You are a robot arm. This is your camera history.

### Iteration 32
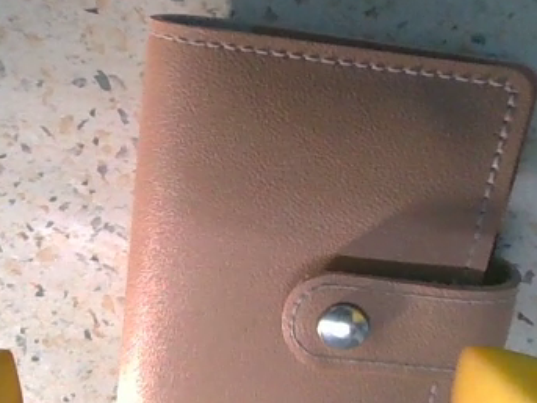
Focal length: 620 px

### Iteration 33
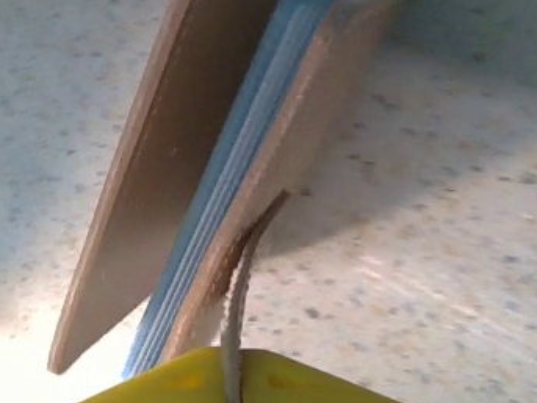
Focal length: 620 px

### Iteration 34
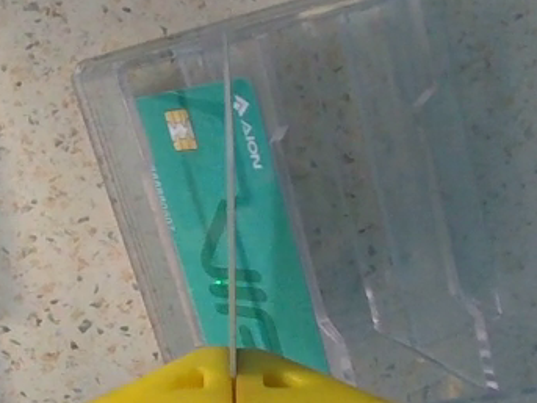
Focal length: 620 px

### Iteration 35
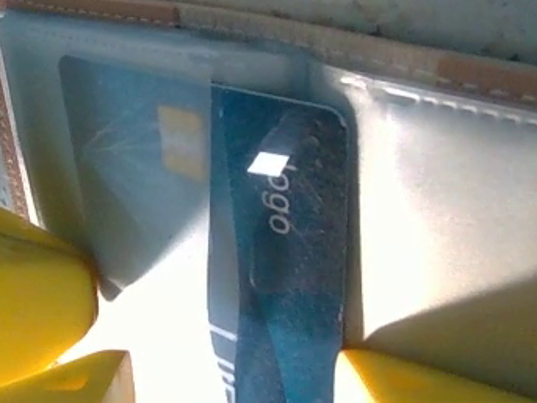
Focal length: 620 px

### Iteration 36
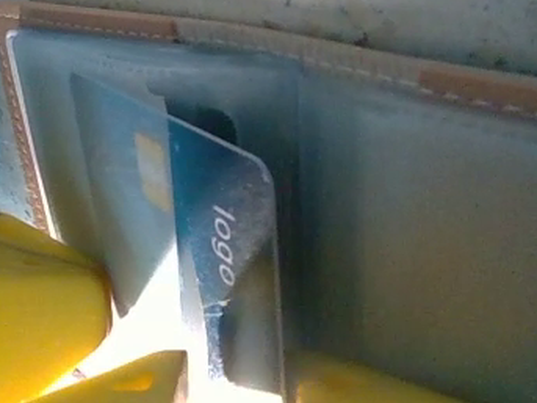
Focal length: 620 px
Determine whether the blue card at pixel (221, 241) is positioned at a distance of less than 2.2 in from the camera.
No.
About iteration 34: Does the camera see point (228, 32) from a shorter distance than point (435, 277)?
Yes.
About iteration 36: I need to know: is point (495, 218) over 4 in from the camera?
No.
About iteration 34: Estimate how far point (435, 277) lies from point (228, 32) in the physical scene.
4.2 in.
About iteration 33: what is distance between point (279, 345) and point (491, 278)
2.8 in.
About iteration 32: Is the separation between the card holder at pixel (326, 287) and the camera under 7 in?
Yes.
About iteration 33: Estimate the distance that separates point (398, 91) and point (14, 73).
6.3 in.
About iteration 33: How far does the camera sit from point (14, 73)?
9.3 in.
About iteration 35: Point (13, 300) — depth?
4.1 in.
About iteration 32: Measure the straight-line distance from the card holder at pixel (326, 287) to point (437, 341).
1.0 in.
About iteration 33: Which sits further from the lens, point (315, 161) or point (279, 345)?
Point (279, 345).
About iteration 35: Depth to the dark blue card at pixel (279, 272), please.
3.6 in.
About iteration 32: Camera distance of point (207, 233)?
4.9 in.
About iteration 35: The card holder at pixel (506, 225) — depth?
2.8 in.
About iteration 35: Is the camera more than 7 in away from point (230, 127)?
No.
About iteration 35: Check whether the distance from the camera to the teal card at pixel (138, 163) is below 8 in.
Yes.
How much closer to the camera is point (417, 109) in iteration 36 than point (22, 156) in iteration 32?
3.1 in.
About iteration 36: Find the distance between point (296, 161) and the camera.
3.2 in.
